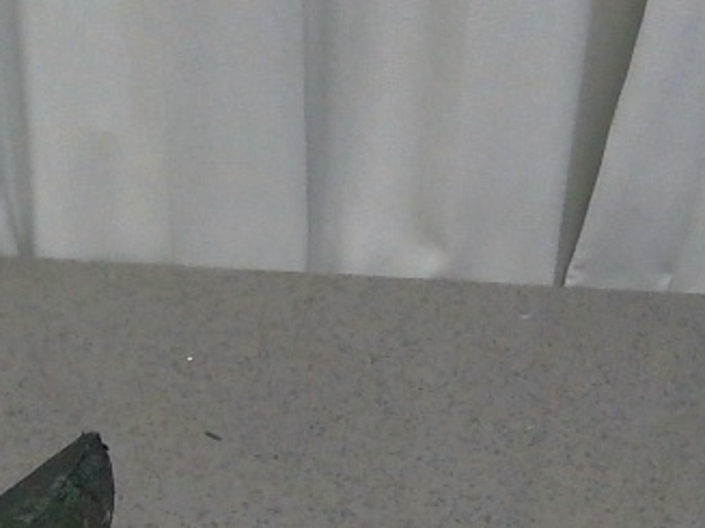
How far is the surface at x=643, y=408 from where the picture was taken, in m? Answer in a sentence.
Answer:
The distance between the lens and the surface at x=643, y=408 is 0.541 m.
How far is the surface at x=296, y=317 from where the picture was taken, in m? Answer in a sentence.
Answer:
The distance between the lens and the surface at x=296, y=317 is 0.611 m.
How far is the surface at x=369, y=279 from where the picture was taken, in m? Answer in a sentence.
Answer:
The distance between the lens and the surface at x=369, y=279 is 0.657 m.
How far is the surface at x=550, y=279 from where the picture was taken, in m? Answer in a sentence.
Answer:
The distance between the lens and the surface at x=550, y=279 is 0.654 m.
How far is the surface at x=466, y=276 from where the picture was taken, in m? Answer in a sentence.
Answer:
The distance between the lens and the surface at x=466, y=276 is 0.658 m.
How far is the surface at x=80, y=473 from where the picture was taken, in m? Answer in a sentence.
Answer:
The distance between the lens and the surface at x=80, y=473 is 0.090 m.
